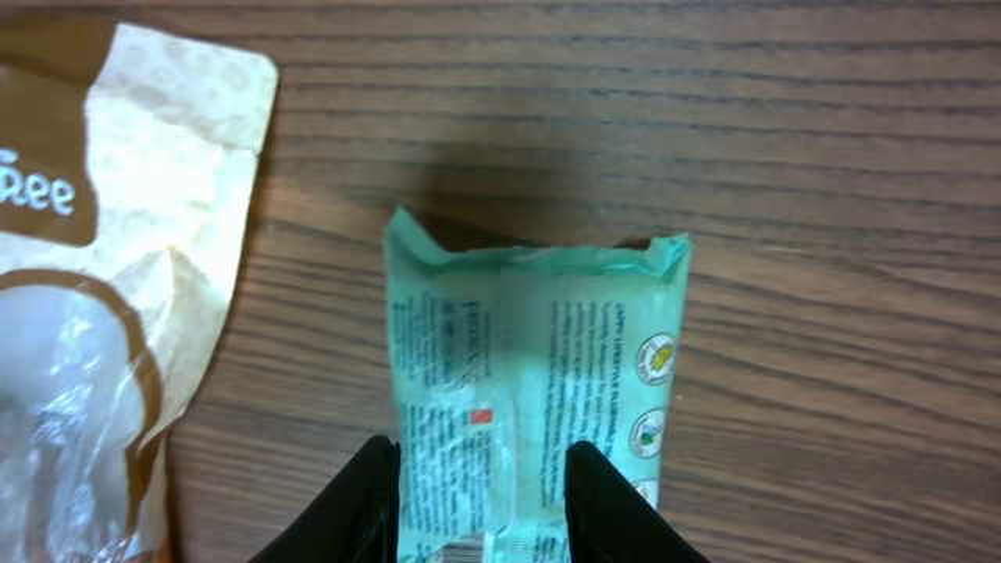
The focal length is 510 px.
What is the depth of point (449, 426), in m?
0.127
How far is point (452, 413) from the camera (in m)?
0.126
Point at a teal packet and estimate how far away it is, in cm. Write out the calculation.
Position in the image: (537, 329)
Edges: (395, 385), (666, 409)
Apparent size = √((666 - 395)² + (409 - 385)²) = 272 px
Actual size ≈ 6.8 cm
Distance from the camera = focal length × actual size / apparent size = 510 × 6.8 / 272 = 12.8 cm
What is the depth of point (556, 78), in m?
0.139
